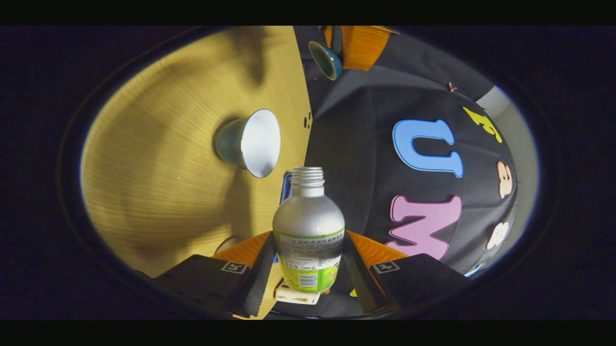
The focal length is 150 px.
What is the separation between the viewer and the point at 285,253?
4.47 inches

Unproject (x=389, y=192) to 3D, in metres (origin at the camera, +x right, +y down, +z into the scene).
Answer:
(0.270, 0.032, 0.432)

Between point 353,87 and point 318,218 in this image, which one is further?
point 353,87

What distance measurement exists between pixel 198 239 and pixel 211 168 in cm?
8.6

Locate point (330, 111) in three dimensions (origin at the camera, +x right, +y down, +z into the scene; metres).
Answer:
(0.100, -0.376, 0.578)

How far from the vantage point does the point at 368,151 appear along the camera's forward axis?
1.574 ft

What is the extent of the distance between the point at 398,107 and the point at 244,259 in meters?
0.758

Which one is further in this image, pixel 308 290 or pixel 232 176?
pixel 232 176

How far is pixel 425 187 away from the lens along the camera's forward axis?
384mm

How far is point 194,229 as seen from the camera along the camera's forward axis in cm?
10.1

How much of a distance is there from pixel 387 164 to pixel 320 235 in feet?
1.478

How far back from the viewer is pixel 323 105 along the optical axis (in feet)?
1.945

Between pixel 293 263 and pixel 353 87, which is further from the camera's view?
pixel 353 87

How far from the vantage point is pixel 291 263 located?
111mm

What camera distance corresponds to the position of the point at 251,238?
121 mm

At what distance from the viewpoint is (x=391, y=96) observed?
0.438 metres

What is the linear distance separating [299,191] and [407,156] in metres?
0.484
